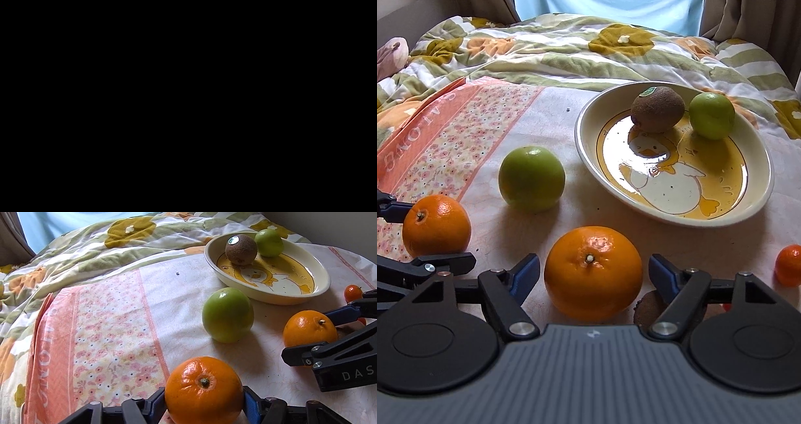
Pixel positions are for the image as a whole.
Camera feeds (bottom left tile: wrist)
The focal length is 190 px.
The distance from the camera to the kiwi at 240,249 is 25.6 centimetres.
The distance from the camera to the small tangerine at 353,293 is 23.5 centimetres.
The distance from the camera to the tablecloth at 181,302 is 24.3 centimetres.
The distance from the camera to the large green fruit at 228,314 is 17.6 centimetres.
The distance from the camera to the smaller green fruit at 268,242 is 27.5 centimetres.
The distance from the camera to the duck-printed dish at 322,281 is 24.3 centimetres.
